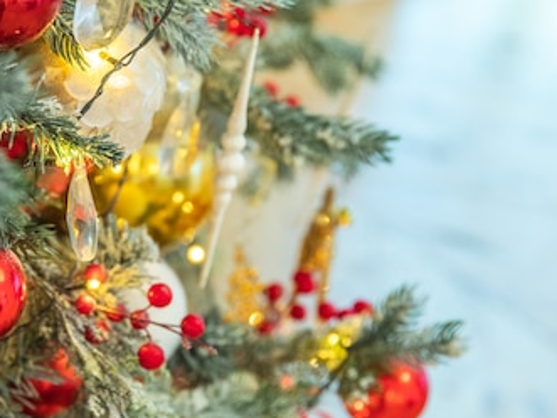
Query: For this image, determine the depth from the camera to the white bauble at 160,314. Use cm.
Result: 104.1 centimeters.
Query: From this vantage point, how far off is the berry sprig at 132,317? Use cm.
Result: 98.9 centimeters.
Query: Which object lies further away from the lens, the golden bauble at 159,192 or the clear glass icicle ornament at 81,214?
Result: The golden bauble.
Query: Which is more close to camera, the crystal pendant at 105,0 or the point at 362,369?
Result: The crystal pendant at 105,0.
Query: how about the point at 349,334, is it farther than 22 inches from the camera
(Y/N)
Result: Y.
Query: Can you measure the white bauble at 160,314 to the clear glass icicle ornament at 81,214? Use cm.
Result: 14.2 centimeters.
